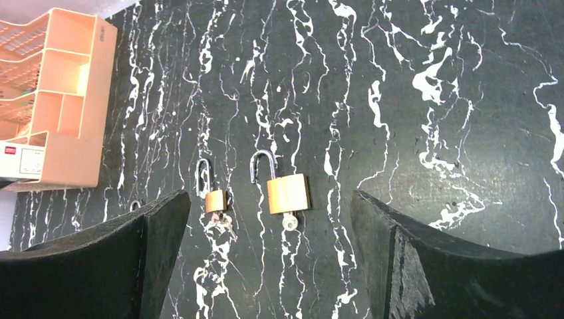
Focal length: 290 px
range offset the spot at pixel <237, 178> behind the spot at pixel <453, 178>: 0.113 meters
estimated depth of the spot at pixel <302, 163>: 0.339 meters
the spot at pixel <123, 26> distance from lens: 0.572 meters
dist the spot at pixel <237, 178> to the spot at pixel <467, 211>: 0.257 meters
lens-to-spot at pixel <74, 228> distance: 0.533 meters
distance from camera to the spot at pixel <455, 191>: 0.263 meters
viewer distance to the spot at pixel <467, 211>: 0.256 meters
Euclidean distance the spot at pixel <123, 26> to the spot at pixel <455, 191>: 0.644 meters
